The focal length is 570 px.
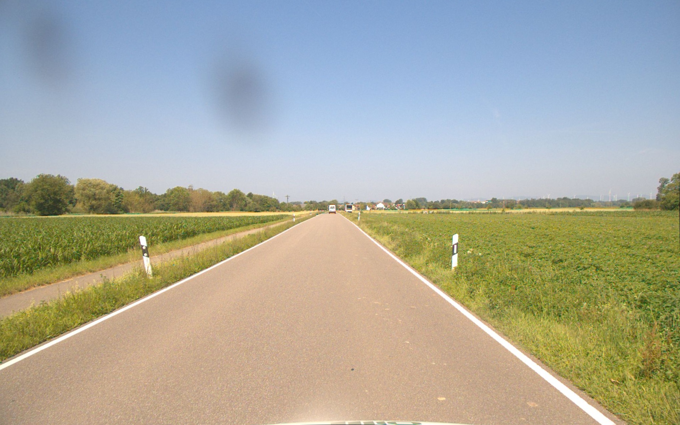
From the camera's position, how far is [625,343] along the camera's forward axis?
232 inches

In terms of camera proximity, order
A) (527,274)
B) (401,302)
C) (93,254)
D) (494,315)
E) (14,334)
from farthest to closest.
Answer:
(93,254)
(527,274)
(401,302)
(494,315)
(14,334)

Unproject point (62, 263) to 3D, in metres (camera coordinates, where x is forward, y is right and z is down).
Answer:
(18.70, -9.25, 1.70)

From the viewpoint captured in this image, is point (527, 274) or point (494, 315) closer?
point (494, 315)

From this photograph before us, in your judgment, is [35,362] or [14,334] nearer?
[35,362]

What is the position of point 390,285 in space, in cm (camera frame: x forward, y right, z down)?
(1172, 92, 149)

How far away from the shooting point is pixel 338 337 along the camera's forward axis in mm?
6946

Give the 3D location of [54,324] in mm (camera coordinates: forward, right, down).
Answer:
(7783, -3970, 1497)

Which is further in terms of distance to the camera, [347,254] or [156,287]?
[347,254]

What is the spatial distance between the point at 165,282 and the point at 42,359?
6.18m

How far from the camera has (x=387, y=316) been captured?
8.24 metres

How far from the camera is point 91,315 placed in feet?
28.8

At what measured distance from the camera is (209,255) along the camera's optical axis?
17161mm

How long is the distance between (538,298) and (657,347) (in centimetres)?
209

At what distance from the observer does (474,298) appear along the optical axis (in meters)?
9.76

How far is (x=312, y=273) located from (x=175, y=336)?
6617 mm

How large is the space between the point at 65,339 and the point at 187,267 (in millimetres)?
7186

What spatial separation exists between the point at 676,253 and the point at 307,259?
12.2m

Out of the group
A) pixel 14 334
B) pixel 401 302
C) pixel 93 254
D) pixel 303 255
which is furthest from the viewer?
pixel 93 254

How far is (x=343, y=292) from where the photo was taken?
10.6 metres

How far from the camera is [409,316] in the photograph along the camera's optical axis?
8.33 metres

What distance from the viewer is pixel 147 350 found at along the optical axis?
21.3ft

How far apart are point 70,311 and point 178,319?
1756 mm
